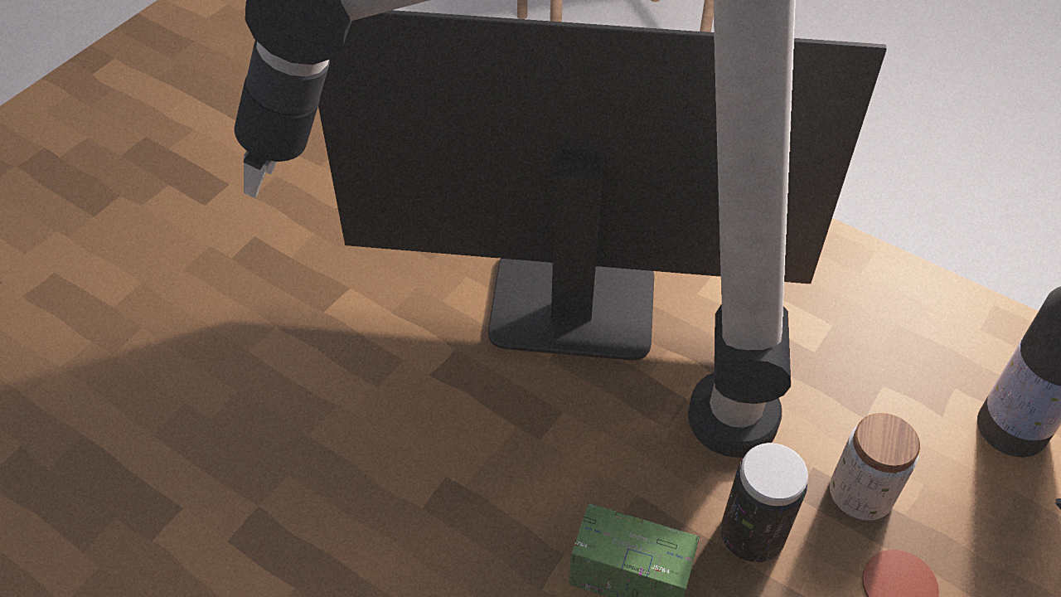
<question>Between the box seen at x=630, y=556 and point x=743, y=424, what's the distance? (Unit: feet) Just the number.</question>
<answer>0.8</answer>
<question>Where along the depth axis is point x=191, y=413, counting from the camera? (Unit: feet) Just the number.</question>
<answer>4.6</answer>
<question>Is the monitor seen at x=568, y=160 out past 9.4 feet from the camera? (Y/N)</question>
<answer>N</answer>
